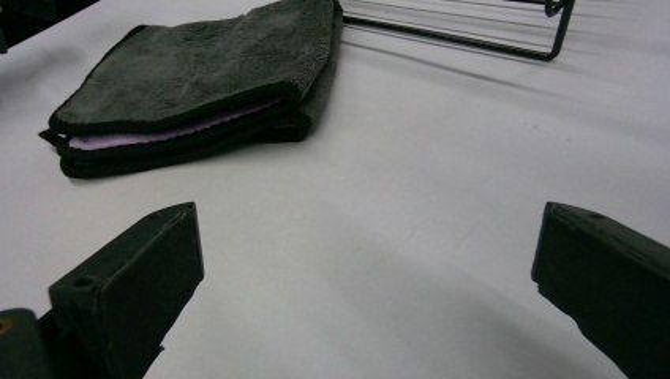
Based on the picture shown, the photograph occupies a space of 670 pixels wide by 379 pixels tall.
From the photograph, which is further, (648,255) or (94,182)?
(94,182)

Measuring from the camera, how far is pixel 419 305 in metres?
0.129

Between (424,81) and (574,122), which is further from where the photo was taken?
(424,81)

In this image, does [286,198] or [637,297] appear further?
[286,198]

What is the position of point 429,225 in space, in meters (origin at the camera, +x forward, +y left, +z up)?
(0.150, -0.041, -0.016)

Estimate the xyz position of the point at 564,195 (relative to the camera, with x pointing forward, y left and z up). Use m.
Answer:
(0.142, -0.096, -0.002)

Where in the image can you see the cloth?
(198, 87)

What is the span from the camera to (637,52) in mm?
181

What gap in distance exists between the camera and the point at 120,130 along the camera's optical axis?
0.224m

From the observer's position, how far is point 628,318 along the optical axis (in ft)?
0.218

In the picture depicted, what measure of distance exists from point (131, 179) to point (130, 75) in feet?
0.311

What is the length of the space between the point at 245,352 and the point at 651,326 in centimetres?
12.4

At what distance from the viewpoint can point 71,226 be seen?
21.0cm

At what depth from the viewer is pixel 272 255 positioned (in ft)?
0.526

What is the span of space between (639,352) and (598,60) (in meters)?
0.177

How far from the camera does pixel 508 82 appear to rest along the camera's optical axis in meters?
0.191

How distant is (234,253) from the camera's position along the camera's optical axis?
16.7 centimetres

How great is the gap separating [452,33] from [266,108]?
5.40 inches
